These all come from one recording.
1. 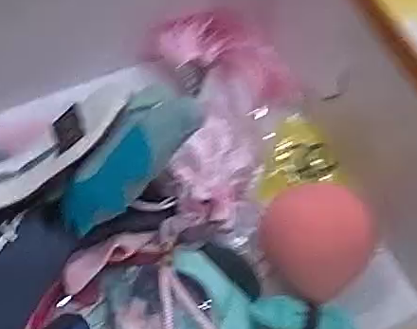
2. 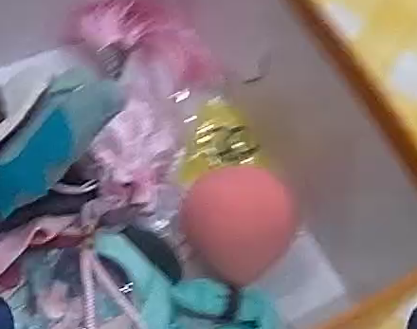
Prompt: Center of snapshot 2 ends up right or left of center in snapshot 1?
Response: right

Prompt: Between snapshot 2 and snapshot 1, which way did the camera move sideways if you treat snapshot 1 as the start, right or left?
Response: right

